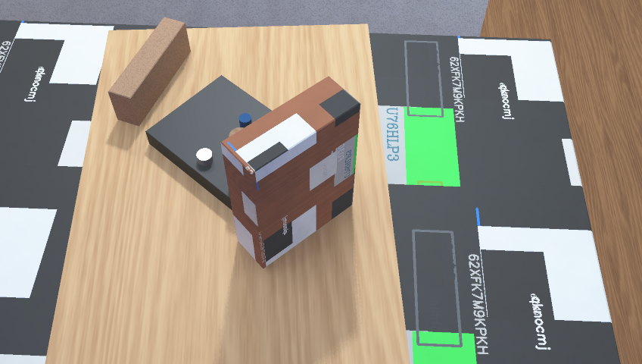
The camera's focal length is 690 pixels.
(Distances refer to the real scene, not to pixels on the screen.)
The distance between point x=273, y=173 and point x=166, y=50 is 261 mm.
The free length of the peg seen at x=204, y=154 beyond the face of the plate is 8 mm.
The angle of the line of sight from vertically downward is 35 deg.
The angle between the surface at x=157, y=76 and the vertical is 0 deg.
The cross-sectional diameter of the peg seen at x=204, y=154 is 14 mm.
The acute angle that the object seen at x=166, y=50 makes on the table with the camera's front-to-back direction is 20 deg.
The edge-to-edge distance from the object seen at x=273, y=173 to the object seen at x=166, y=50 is 169 mm.
